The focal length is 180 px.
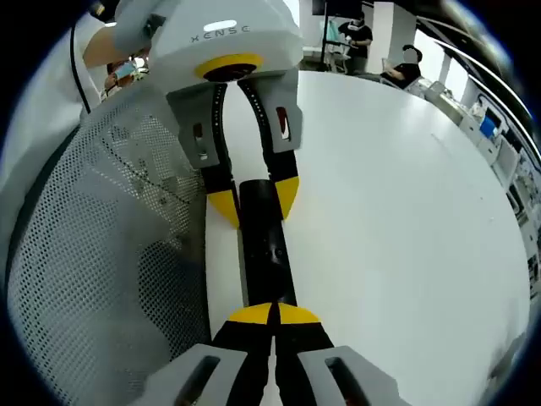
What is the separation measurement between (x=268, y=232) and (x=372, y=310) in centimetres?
12.5

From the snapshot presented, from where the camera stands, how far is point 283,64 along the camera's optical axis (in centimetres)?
7.4

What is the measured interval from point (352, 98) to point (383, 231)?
1.335 ft

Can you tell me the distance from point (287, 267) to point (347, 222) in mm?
82

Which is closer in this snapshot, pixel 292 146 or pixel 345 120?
pixel 292 146

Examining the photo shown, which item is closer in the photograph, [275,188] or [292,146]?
[292,146]

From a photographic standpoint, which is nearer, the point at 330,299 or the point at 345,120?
the point at 330,299

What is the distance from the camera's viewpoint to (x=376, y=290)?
0.456 ft

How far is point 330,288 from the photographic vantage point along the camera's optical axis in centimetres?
14.4

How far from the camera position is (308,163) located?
223 mm

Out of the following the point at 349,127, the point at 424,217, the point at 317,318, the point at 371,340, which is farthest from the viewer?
the point at 349,127

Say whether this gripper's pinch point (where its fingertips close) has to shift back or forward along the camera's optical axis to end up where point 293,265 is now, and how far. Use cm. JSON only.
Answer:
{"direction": "forward", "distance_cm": 2.9}

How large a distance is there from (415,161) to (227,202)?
32.7 cm

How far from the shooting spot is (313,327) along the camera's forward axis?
74mm

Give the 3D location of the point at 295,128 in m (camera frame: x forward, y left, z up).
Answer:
(0.122, -0.018, 0.067)

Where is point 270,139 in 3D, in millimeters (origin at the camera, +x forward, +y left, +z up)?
(127, 0, 60)

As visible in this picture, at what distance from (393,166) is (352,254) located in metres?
0.176

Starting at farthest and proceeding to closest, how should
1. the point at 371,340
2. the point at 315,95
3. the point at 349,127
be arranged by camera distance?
1. the point at 315,95
2. the point at 349,127
3. the point at 371,340

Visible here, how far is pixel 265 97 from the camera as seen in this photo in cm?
10.4

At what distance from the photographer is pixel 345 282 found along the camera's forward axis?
14.6 centimetres

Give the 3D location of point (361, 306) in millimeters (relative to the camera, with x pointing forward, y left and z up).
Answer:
(133, -81, -80)

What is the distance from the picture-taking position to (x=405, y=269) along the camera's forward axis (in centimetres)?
14.6

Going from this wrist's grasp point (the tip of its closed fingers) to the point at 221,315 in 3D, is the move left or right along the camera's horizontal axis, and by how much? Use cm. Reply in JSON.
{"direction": "left", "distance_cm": 5.3}

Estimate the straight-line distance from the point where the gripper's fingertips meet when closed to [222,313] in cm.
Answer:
5.9

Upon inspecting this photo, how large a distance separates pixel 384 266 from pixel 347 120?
11.10 inches

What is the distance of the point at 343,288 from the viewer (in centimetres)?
14.3

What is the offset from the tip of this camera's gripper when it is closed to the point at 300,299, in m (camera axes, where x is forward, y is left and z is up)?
(0.013, -0.014, -0.013)
